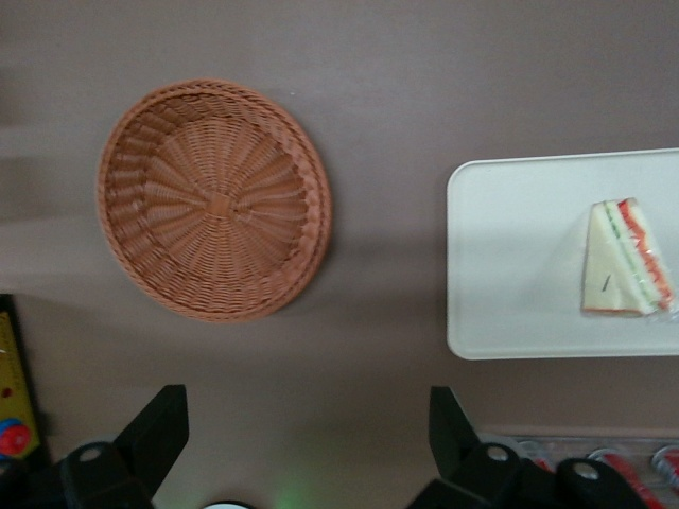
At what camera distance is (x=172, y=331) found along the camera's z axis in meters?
0.605

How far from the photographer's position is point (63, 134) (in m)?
0.544

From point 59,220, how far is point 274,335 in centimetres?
34.3

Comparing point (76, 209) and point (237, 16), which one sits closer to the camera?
point (237, 16)

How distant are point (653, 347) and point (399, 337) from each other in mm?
335

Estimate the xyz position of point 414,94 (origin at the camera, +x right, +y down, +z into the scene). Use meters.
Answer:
(0.086, -0.199, 0.493)

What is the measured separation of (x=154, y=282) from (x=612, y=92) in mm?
606

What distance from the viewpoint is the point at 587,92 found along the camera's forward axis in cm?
47.6

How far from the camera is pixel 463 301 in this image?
1.809 feet

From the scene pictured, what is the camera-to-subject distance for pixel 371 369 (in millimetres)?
591

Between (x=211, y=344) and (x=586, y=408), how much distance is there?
1.782 ft

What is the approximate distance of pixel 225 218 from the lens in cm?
53.9

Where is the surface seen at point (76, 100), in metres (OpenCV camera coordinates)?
(-0.345, -0.208, 0.531)

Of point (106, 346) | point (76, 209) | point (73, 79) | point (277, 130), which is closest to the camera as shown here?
point (277, 130)

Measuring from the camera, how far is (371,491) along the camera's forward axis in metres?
0.643

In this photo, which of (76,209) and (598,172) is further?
(76,209)

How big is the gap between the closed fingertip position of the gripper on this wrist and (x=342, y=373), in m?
0.448

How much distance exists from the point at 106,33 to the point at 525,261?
60.1 cm

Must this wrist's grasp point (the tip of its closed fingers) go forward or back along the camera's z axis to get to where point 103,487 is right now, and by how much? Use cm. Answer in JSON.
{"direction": "back", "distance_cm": 7.4}

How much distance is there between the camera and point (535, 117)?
48.8 cm

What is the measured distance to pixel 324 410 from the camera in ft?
2.018

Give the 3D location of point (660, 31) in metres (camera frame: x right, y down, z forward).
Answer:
(0.351, -0.253, 0.455)

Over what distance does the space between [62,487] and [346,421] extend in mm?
559

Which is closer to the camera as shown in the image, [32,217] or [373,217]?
[373,217]

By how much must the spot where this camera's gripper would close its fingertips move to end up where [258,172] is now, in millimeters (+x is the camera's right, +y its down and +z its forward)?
(-94, -163, 355)

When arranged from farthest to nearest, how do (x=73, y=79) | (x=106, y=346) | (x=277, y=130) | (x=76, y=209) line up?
(x=106, y=346) > (x=76, y=209) > (x=73, y=79) > (x=277, y=130)

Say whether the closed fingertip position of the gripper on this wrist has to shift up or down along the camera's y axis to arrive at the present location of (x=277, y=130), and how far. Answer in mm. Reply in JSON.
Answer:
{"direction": "up", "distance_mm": 203}
